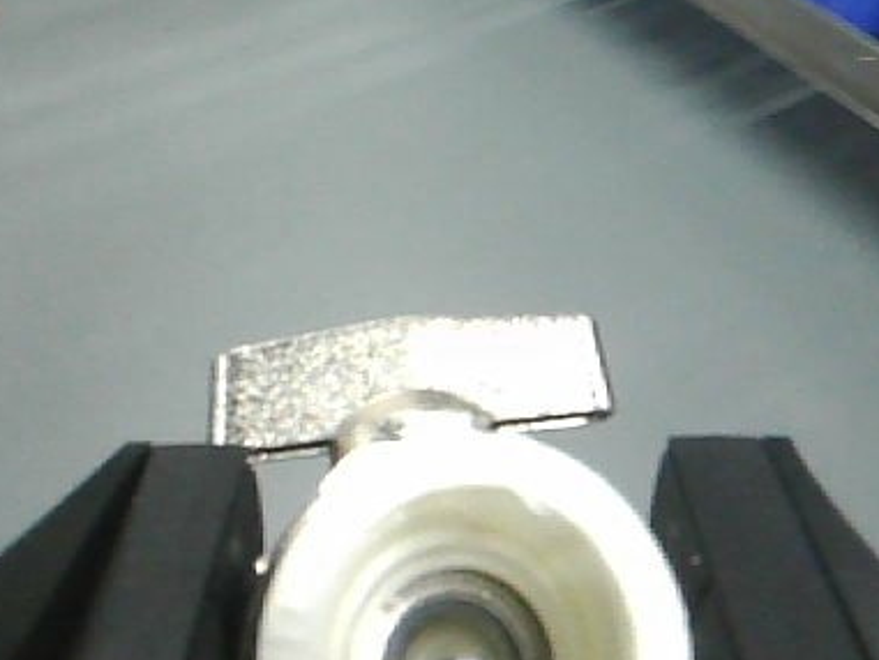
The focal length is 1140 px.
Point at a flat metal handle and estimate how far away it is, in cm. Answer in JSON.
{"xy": [411, 372], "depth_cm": 18.4}
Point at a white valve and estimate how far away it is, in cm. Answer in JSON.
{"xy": [460, 545], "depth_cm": 11.4}
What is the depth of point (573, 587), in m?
0.11
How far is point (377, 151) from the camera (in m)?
1.97
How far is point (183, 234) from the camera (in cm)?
179.6
